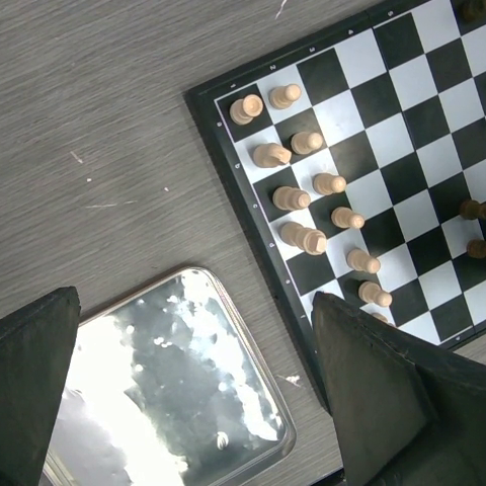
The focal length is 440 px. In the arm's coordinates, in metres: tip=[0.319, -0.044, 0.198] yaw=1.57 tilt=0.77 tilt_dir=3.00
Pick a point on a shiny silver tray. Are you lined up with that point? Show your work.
Shiny silver tray: pixel (175, 419)
Going straight down, the gripper lands at: (161, 241)
Gap right in the picture ~ 0.010 m
Gap up in the picture ~ -0.145 m
Picture right, in the arm's axes = (cos(yaw), sin(yaw)) = (cos(1.57), sin(1.57)) = (0.001, 1.000)
Picture up, in the arm's axes = (-sin(yaw), cos(yaw)) = (-1.000, 0.001)
Move = gap right * picture right + gap up * picture up = 0.010 * (0.001, 1.000) + (-0.145) * (-1.000, 0.001) = (0.145, 0.010) m
New position = tip + move = (0.319, -0.044) + (0.145, 0.010) = (0.464, -0.034) m
Distance to move = sqrt(0.145**2 + 0.010**2) = 0.145 m
Lined up (within 0.02 m)? 0.145 >= 0.02, so no
